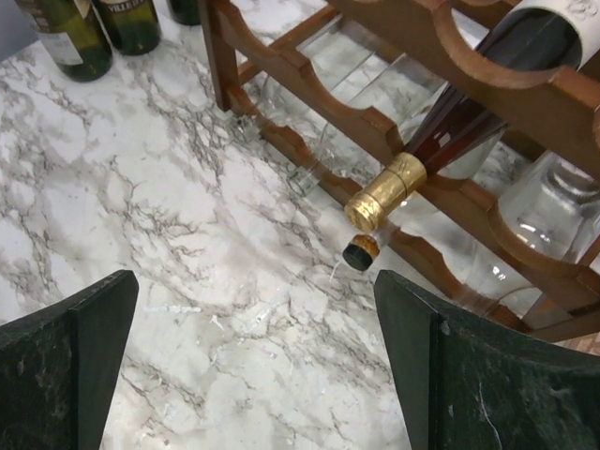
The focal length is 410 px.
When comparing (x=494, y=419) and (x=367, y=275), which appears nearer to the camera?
(x=494, y=419)

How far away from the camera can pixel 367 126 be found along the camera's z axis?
0.337 metres

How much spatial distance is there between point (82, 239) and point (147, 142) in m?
0.143

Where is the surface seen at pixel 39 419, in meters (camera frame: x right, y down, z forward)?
(-0.056, 0.042, 0.082)

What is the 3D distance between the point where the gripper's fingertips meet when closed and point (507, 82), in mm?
179

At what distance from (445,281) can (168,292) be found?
0.281m

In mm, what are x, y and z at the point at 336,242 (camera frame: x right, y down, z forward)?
(38, 19, 449)

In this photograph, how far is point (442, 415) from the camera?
0.096 meters

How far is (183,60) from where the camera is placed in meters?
0.552

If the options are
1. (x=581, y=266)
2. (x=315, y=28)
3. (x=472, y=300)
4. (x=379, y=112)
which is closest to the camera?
(x=581, y=266)

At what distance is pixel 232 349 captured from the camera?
0.396 metres

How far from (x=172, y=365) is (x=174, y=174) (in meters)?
0.217

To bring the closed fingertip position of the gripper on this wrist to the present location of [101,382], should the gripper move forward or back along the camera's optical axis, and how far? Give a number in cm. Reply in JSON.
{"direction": "back", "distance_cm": 3.6}

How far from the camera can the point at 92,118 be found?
0.504 meters

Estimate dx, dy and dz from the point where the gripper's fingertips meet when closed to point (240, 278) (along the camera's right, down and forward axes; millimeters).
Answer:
(-47, 37, 278)

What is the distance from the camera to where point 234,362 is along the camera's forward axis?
0.391m

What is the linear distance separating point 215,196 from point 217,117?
0.114 meters

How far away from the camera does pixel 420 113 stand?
460 mm

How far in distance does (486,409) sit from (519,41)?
33.7cm

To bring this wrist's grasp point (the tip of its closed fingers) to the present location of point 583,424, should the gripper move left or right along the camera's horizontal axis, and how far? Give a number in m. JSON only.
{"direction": "right", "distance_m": 0.054}

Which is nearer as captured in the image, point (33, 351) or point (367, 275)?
point (33, 351)

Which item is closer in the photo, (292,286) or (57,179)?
(292,286)

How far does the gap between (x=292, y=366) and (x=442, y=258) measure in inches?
7.11

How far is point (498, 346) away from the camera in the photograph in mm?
81

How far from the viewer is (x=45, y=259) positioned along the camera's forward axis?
423 mm

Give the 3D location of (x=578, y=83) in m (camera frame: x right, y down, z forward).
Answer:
(0.135, -0.069, 0.206)

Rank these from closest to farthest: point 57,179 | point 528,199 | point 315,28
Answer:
1. point 528,199
2. point 57,179
3. point 315,28
